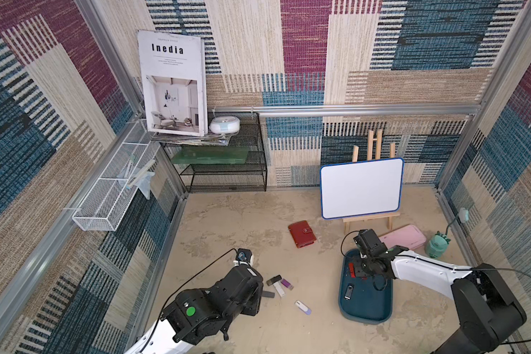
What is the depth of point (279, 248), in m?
1.04
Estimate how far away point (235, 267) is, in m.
0.52
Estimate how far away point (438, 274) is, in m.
0.54
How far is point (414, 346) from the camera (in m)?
0.81
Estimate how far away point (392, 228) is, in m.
1.08
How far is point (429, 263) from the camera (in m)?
0.58
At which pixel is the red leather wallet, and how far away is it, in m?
(304, 236), 1.058 m
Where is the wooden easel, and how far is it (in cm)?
(346, 221), 103.7 cm
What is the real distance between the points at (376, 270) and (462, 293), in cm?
25.0
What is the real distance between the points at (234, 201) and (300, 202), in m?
0.29
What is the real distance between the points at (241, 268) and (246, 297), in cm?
5.6
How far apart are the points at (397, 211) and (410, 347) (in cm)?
47.2
